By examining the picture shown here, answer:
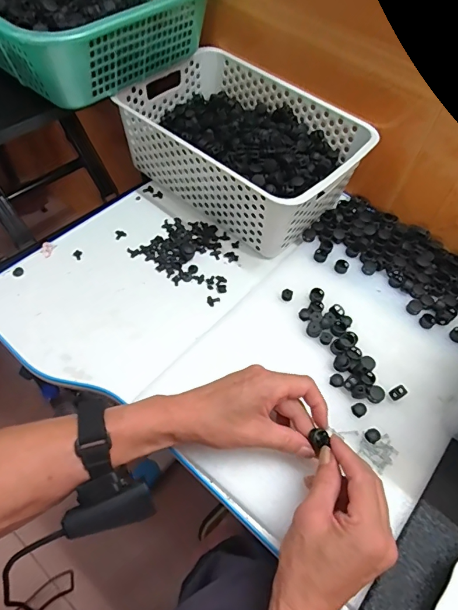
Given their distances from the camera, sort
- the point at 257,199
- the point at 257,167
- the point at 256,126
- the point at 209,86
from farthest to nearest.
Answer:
the point at 209,86 > the point at 256,126 > the point at 257,167 > the point at 257,199

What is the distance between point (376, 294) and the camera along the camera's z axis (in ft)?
1.732

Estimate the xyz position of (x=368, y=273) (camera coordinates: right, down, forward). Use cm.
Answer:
(17.8, -4.1, 54.2)

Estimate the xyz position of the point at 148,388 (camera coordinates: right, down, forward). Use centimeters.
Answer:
(-8.3, 8.7, 44.0)

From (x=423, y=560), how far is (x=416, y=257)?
13.66 inches

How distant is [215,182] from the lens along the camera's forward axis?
1.705ft

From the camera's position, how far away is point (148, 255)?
1.790 feet

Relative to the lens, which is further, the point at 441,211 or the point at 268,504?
the point at 441,211

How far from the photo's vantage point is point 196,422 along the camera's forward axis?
1.198 ft

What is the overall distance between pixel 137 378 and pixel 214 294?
0.141 meters

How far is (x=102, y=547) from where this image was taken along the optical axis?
42.05 inches

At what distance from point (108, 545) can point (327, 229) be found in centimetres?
97.1

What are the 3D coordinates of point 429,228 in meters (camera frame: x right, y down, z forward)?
(0.276, -0.106, 0.586)

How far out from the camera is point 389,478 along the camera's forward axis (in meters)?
0.404

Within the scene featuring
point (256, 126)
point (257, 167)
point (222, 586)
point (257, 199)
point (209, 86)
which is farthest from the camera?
point (209, 86)

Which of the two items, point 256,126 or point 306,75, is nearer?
point 256,126

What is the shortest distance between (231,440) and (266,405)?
4.2 centimetres

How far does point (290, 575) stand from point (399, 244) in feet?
1.367

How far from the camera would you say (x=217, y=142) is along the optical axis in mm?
581

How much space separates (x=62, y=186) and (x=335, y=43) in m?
0.906

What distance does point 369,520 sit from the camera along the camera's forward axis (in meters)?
0.306

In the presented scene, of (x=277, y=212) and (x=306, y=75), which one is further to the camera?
(x=306, y=75)

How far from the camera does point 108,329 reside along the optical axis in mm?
481
